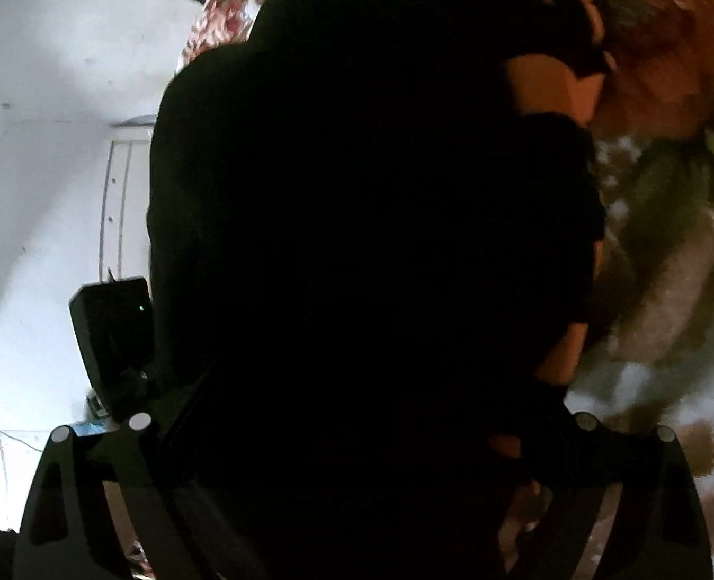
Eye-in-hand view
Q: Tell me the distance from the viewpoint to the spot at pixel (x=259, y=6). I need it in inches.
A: 10.2 in
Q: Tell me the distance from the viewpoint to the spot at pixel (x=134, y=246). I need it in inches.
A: 38.2 in
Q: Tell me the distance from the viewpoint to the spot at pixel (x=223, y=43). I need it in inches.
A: 14.4 in
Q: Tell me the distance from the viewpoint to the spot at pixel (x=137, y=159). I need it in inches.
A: 36.8 in
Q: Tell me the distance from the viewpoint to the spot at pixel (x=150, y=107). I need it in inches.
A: 31.6 in
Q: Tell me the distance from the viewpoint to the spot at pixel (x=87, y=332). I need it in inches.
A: 7.4 in
